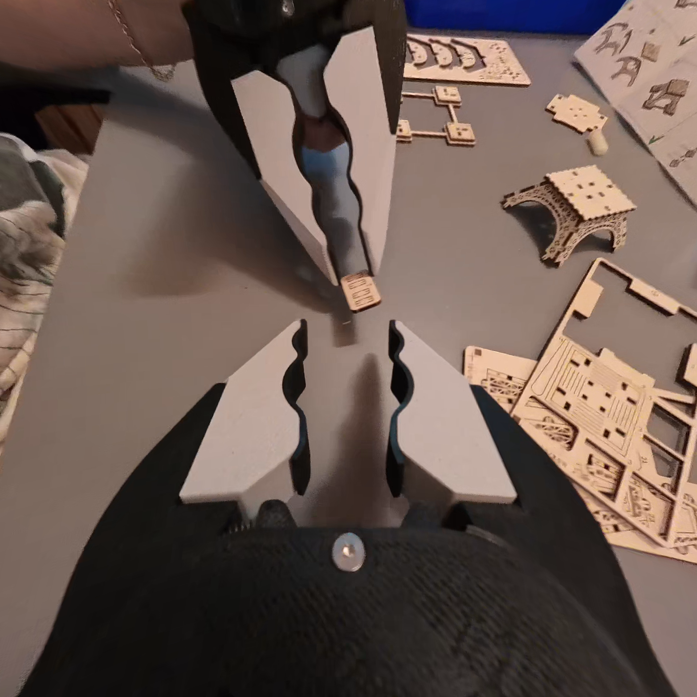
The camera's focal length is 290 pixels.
What distance is the point at [119, 242] from the camera at? Answer in cm. Tell me briefly.

It's 18.8 cm away.

Say the depth of the point at [80, 251]. Answer in cm. Tell me briefly.

It's roughly 18.3 cm from the lens.

camera to the point at [16, 6] distance pls
Answer in cm. Tell me briefly.

Roughly 19.3 cm.

Depth check: which is nearer the camera, the point at [245, 19] or the point at [67, 44]? Tell me briefly.

That's the point at [245, 19].

